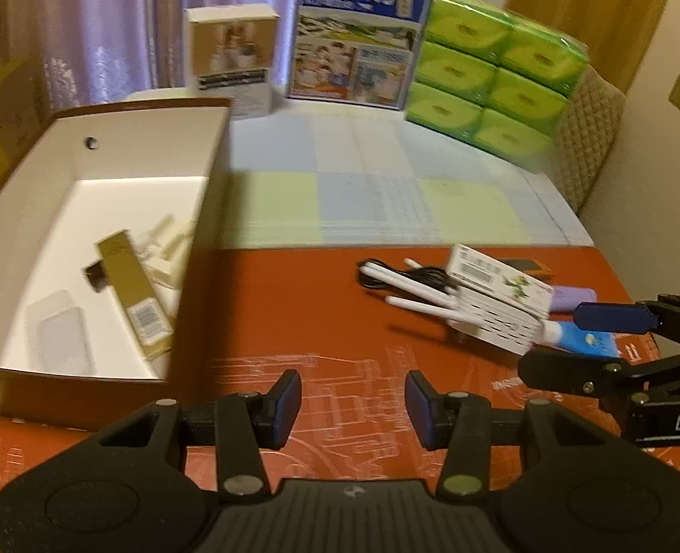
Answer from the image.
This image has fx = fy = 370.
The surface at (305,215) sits 44.7 cm from the camera.
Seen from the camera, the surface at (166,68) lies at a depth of 120.2 cm.
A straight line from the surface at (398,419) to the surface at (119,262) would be 27.9 cm long.
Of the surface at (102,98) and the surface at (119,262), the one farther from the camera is the surface at (102,98).
